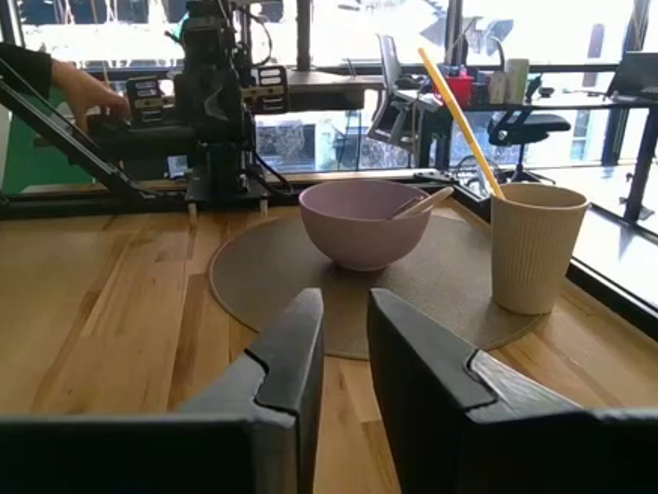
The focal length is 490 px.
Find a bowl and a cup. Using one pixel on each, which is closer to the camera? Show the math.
Bowl: pixel (363, 238), depth ≈ 48.7 cm
Cup: pixel (541, 210), depth ≈ 41.4 cm
Compare the depths: 41.4 < 48.7
Answer: cup
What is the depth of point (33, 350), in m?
0.399
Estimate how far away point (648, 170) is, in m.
2.912
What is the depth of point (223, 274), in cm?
52.9
